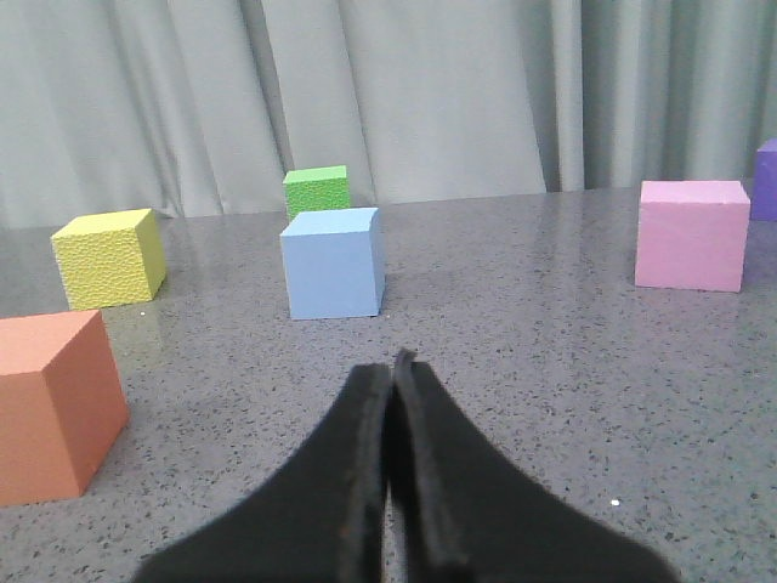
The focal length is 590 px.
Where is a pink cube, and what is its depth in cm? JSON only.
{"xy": [695, 221], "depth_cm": 38.0}
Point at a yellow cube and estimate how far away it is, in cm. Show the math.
Pixel: (109, 254)
Edges: (58, 266), (163, 251)
Size in pixels = sqrt((163 - 58)^2 + (266 - 251)^2) = 106 px
Actual size: about 8.1 cm
Distance from the camera = focal length * actual size / size in pixels = 590 * 8.1 / 106 = 45.1 cm
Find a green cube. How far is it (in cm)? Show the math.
Pixel: (313, 188)
Edges: (287, 195), (347, 187)
Size in pixels = sqrt((347 - 287)^2 + (195 - 187)^2) = 61 px
Actual size: about 5.7 cm
Distance from the camera = focal length * actual size / size in pixels = 590 * 5.7 / 61 = 55.1 cm
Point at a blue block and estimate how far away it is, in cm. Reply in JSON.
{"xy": [333, 248], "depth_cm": 38.7}
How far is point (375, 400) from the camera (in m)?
0.101
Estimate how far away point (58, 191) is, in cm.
73.2
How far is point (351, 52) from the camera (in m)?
0.662
